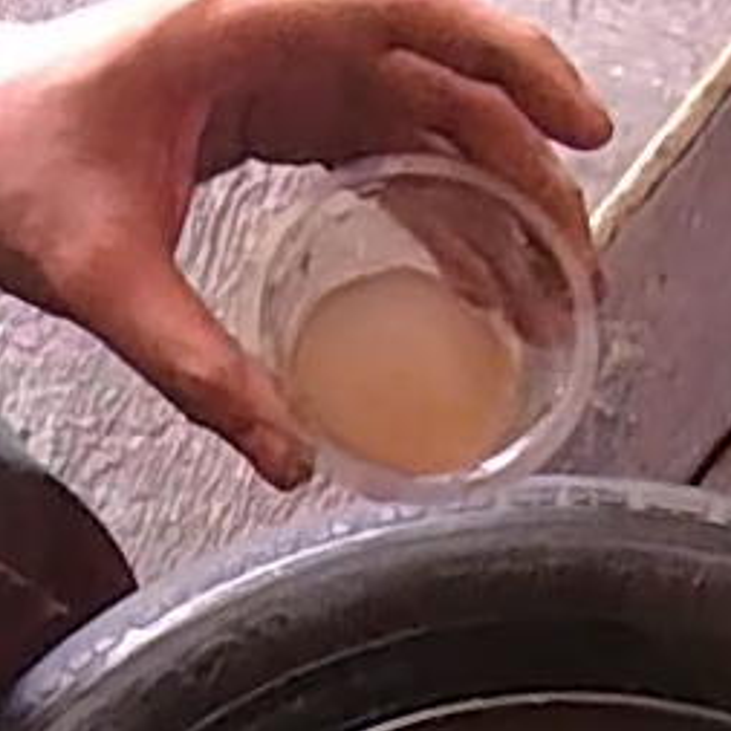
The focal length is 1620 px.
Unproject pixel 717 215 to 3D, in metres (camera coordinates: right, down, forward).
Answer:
(0.167, -0.071, 0.784)

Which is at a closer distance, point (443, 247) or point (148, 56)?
point (148, 56)

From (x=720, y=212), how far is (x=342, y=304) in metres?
0.444

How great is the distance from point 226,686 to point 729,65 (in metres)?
0.429

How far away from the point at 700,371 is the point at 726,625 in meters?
0.228

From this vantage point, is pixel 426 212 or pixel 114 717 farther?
pixel 114 717

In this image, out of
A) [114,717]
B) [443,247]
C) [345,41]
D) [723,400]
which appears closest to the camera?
[345,41]

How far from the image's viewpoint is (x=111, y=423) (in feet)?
4.583

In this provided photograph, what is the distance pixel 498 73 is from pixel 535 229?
0.121ft

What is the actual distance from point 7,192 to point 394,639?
263 mm

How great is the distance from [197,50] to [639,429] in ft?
1.519

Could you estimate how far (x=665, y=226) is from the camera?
0.780 meters

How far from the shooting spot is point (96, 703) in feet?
1.751

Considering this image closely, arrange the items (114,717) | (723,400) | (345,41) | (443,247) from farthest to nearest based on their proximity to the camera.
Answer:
(723,400), (114,717), (443,247), (345,41)

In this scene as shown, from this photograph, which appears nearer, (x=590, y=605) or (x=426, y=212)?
(x=426, y=212)

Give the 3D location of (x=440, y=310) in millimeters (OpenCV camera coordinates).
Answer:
(17, -13, 379)

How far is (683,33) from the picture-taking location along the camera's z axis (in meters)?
1.648

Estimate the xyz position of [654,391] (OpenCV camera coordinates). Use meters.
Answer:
(0.134, 0.012, 0.756)

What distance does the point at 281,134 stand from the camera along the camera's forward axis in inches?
14.73

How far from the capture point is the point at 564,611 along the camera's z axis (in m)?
0.553

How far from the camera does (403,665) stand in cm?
55.1

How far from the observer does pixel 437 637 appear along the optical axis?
21.69 inches

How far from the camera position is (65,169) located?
33.2cm
